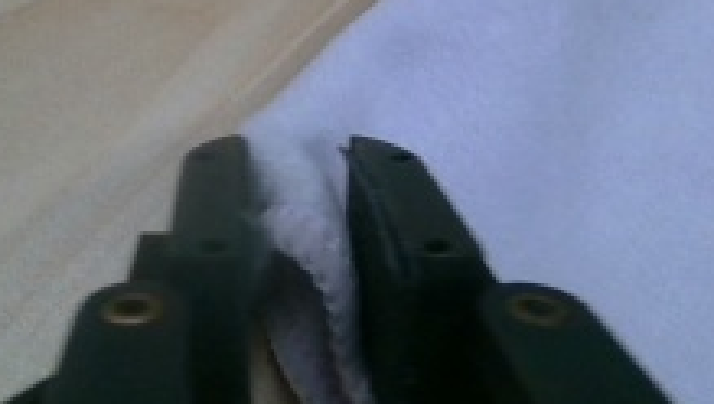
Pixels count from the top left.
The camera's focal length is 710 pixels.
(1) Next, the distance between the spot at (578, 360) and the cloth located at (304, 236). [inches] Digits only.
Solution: 1.4
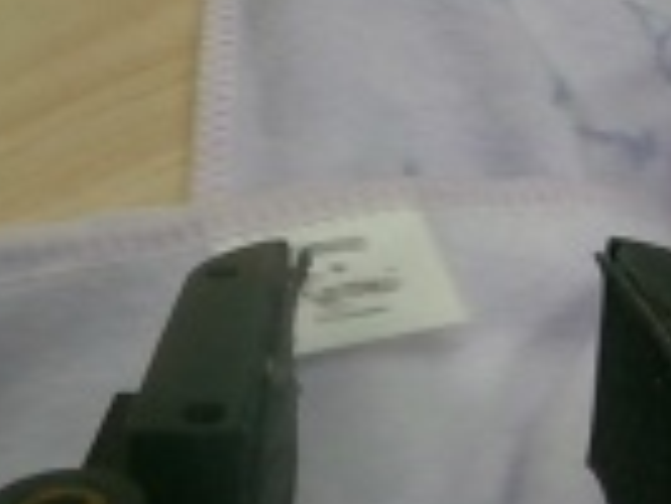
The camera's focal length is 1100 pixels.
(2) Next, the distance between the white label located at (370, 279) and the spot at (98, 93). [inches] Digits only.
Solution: 2.0
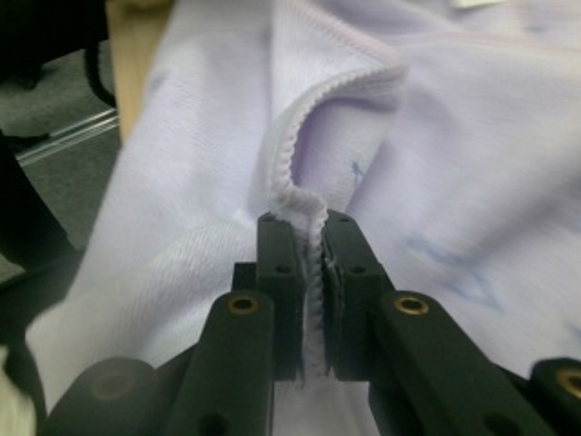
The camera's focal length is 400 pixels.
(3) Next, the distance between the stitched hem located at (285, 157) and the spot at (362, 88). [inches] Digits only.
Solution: 2.2
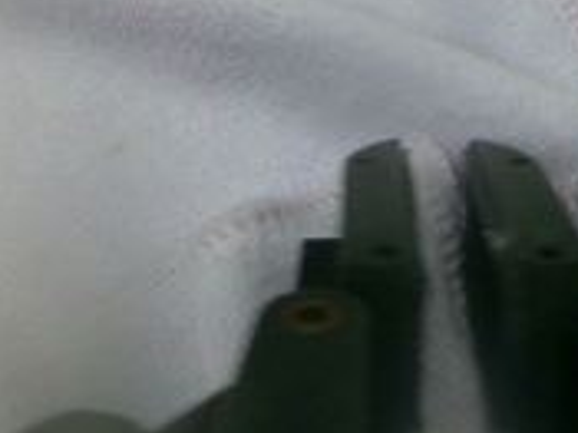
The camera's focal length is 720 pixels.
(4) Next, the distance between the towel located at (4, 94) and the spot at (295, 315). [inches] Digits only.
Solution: 4.2
